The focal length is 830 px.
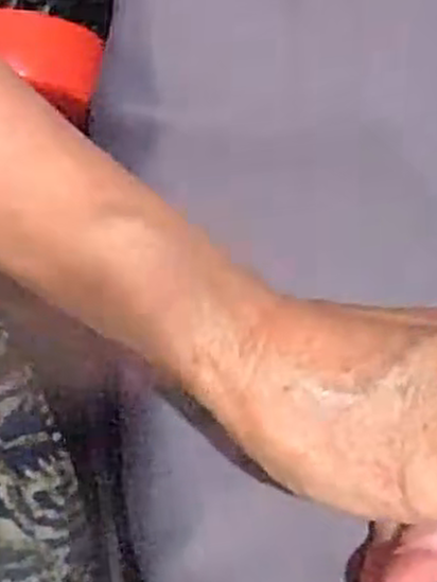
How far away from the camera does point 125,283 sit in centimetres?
21.5

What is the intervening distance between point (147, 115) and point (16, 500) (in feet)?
0.460

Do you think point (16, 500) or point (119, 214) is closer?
point (119, 214)

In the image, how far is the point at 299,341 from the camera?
20.8cm

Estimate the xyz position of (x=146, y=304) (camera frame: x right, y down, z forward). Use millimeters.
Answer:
(-18, 4, 214)

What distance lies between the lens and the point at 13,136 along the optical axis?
230 mm

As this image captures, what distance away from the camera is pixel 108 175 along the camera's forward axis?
0.231 metres

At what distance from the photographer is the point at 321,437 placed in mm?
204

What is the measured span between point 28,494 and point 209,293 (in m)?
0.123

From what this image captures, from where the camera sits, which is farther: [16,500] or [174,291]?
[16,500]

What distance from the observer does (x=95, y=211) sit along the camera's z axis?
220mm

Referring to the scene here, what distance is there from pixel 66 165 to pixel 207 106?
0.244 ft

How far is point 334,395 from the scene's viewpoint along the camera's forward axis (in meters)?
0.204

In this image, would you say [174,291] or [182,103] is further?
[182,103]

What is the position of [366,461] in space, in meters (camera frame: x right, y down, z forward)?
(0.037, 0.043, 0.205)

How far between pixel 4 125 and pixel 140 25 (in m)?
0.098

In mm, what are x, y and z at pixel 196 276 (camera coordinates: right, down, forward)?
(-5, -4, 216)

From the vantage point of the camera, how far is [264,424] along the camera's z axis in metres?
0.206

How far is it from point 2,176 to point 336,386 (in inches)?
4.13

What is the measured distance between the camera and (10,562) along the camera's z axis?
0.275 meters
